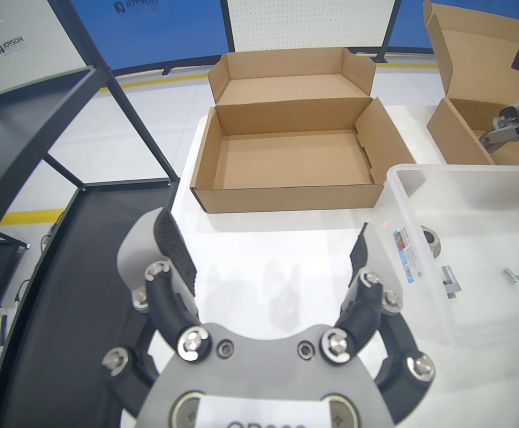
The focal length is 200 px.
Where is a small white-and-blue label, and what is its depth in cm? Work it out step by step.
Position in the image: (407, 253)
Opposite edges: (398, 230), (414, 277)
Apparent size = sqrt((414 - 398)^2 + (277 - 230)^2) = 50 px
Physical size ≈ 5.1 cm
Distance from the camera = focal length * physical size / apparent size = 200 * 5.1 / 50 = 20.4 cm
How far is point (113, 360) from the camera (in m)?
0.07
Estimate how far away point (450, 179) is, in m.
0.23
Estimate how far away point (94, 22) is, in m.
1.35
